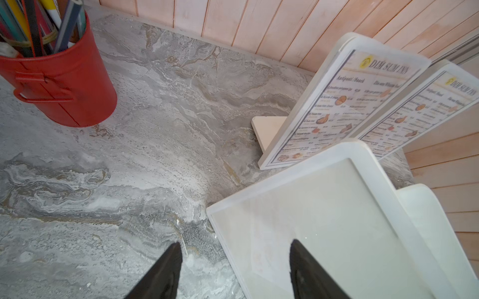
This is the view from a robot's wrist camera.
If you read the photo like a line of English text, does the Dim Sum Inn menu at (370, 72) come after or before the middle?

After.

In which direction, right or left, would the Dim Sum Inn menu travel across the frame if it were brought toward the middle?

Left.

